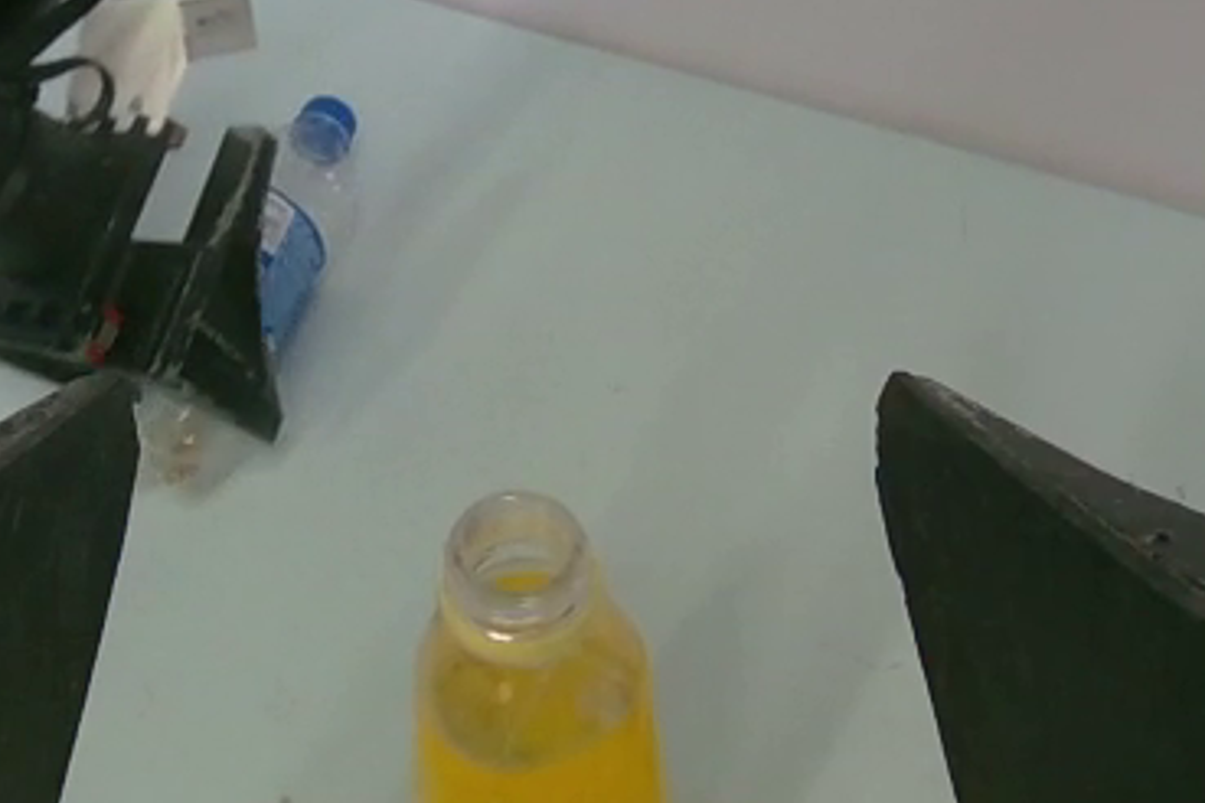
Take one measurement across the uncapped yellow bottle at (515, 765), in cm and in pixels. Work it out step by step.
Actual size ~ 5.4 cm
Edges: (414, 770), (662, 760)
Size in pixels = sqrt((662 - 414)**2 + (770 - 760)**2) = 248 px
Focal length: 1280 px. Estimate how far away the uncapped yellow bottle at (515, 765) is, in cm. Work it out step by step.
Distance from the camera = focal length * actual size / size in pixels = 1280 * 5.4 / 248 = 27.9 cm
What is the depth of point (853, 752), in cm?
42.2
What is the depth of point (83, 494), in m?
0.132
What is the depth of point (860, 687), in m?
0.439
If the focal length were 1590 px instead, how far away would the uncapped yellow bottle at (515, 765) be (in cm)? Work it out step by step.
Distance from the camera = focal length * actual size / size in pixels = 1590 * 5.4 / 248 = 34.6 cm
